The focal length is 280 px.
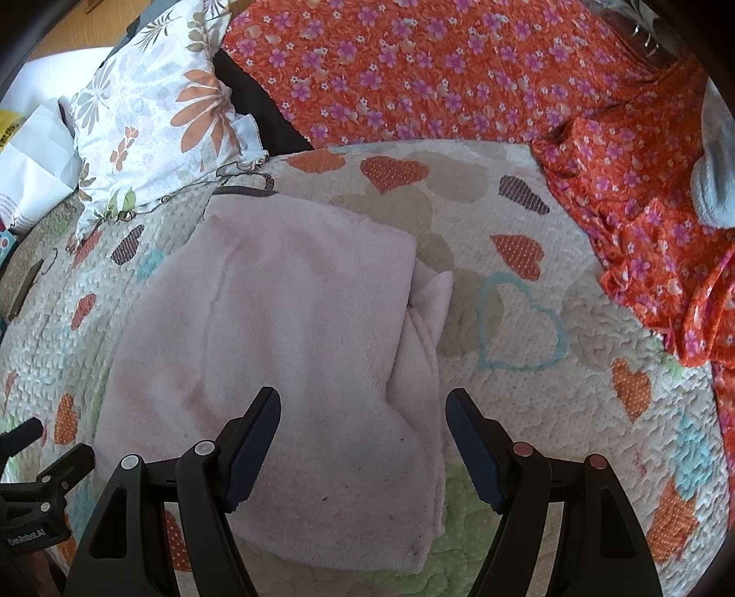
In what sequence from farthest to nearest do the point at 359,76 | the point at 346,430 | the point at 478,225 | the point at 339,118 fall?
the point at 339,118 → the point at 359,76 → the point at 478,225 → the point at 346,430

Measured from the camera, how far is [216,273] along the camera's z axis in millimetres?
181

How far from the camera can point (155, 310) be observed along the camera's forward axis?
16.1 centimetres

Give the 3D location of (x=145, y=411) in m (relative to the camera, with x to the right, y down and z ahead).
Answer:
(-0.130, 0.057, 0.124)

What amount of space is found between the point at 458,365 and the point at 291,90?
1.509 feet

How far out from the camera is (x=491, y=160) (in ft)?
1.138

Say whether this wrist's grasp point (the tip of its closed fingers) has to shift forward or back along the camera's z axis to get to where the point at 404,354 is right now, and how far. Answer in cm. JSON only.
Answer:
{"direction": "forward", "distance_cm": 2.3}

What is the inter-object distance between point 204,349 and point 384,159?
1.061 feet

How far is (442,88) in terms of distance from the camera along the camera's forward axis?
1.064ft

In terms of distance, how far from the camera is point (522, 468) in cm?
6.2

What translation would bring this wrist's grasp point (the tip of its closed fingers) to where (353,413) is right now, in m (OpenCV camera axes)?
(-0.006, 0.011, 0.002)

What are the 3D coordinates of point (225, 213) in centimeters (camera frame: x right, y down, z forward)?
(-12.8, -9.5, 22.7)

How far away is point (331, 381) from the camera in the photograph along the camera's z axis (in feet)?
0.473

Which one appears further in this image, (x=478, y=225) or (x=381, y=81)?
(x=381, y=81)

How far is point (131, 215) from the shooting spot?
0.330 meters

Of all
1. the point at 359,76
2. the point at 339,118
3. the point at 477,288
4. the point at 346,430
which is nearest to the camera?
the point at 346,430

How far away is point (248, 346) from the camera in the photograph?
155mm

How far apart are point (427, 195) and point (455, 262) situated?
0.099 m

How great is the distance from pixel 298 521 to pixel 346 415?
0.059 metres

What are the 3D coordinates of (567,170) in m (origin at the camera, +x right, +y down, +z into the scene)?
(0.297, -0.211, 0.289)

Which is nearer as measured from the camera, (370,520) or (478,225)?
(370,520)

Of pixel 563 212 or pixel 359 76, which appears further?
pixel 359 76

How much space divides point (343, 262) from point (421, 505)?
162 millimetres

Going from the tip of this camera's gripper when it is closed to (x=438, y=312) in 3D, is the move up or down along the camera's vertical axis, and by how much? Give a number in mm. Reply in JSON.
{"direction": "up", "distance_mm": 39}

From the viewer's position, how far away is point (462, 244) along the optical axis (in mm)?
250

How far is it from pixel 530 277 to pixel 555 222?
0.113 meters

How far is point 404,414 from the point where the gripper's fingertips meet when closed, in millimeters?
22
